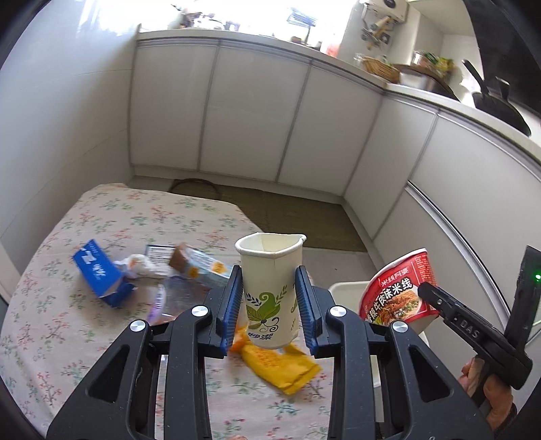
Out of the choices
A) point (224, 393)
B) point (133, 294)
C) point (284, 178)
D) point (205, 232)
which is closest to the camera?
point (224, 393)

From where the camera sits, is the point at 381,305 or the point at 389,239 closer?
the point at 381,305

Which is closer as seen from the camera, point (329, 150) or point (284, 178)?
point (329, 150)

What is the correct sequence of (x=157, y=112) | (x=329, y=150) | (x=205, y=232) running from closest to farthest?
(x=205, y=232) < (x=157, y=112) < (x=329, y=150)

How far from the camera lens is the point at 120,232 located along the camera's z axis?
33.8 cm

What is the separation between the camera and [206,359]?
0.742 feet

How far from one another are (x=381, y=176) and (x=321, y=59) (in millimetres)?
583

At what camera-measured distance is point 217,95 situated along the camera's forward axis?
0.753 m

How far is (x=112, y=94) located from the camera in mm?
541

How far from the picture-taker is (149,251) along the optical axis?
31.4cm

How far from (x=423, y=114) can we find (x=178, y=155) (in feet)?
3.569

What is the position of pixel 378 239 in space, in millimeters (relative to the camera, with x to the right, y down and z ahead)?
(459, 77, 807)

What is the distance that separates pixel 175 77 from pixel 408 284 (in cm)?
100.9

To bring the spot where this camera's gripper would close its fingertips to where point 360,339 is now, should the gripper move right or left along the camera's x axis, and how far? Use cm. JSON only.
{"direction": "right", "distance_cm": 3.2}

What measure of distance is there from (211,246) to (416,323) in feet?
1.178

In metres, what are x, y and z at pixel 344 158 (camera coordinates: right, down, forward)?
(0.381, -0.322, 0.993)

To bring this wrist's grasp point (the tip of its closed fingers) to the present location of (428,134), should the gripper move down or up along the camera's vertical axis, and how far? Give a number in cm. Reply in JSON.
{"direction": "up", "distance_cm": 34.7}

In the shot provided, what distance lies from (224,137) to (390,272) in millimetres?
874

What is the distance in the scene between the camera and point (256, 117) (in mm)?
838

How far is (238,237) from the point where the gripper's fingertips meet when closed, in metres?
0.307

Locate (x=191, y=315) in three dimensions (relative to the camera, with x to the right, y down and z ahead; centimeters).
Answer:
(-3.1, 3.7, 7.2)

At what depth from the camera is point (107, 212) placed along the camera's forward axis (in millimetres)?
365

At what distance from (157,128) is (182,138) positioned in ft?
0.458

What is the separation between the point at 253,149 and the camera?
36.75 inches

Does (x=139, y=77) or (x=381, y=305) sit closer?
(x=381, y=305)

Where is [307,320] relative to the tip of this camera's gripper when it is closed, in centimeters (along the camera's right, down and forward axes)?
(1.5, 0.5, -5.5)

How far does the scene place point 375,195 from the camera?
2.814 ft
